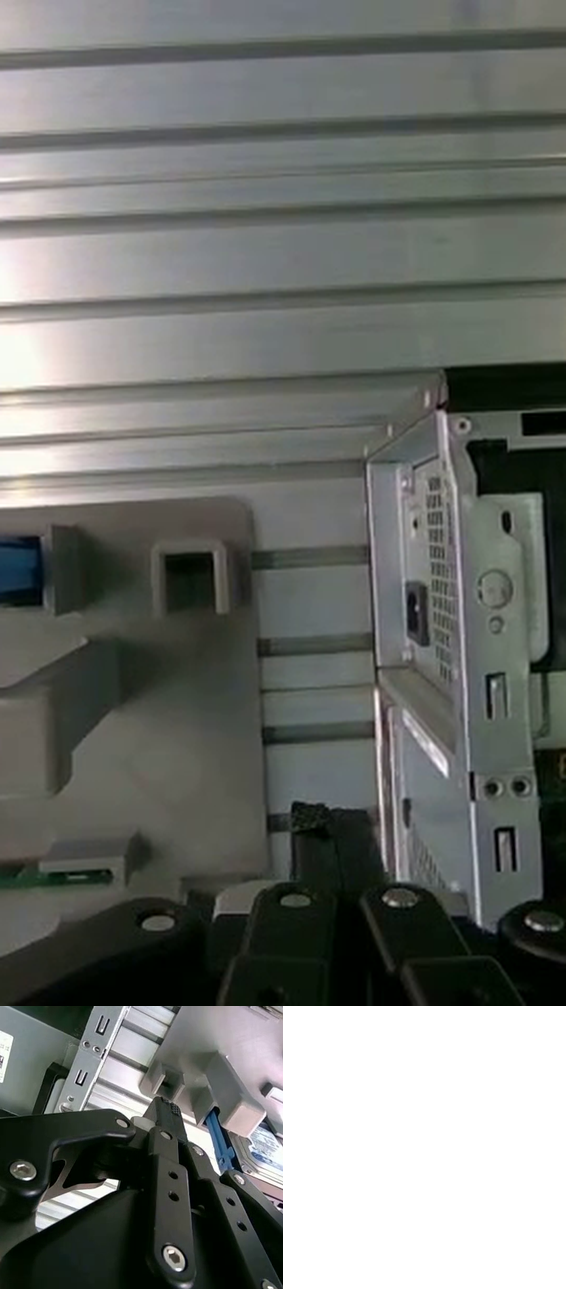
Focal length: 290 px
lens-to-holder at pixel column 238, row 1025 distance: 0.325 m
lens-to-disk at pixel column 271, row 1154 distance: 0.311 m
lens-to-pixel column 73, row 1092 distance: 0.199 m
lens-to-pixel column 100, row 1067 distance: 0.193 m
